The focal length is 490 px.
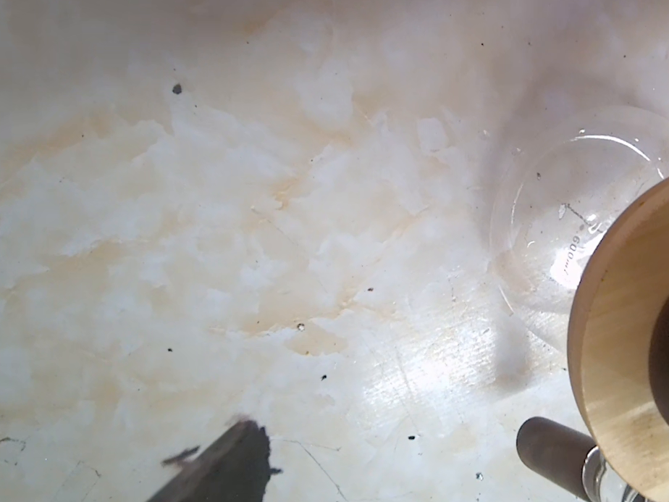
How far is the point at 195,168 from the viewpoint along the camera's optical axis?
251 millimetres

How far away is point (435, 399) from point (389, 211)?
0.323ft

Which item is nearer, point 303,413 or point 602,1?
point 602,1

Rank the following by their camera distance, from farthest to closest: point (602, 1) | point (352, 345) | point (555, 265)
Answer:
point (352, 345) > point (555, 265) > point (602, 1)

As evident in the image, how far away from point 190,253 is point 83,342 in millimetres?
63

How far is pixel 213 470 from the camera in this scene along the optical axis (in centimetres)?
9.3

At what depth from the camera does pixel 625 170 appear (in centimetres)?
21.9

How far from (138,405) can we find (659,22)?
0.312m

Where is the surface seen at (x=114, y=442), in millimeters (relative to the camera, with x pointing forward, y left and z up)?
(293, 99, -83)

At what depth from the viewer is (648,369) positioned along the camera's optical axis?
120mm

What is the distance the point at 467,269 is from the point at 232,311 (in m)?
0.116

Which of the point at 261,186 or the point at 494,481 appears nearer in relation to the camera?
the point at 261,186

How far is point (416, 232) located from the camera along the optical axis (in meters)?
0.244

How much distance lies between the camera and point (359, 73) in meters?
0.228

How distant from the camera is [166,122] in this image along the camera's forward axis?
24.7cm

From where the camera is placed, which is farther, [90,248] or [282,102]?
[90,248]

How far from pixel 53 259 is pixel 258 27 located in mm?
136

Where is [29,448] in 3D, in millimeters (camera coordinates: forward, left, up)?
(298, 135, -83)

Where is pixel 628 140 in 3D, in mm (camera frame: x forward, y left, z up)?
(215, -148, 51)

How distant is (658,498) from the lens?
12.9 centimetres

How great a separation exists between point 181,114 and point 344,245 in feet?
0.302

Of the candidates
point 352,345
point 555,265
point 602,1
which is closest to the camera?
point 602,1

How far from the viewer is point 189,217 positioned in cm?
25.8
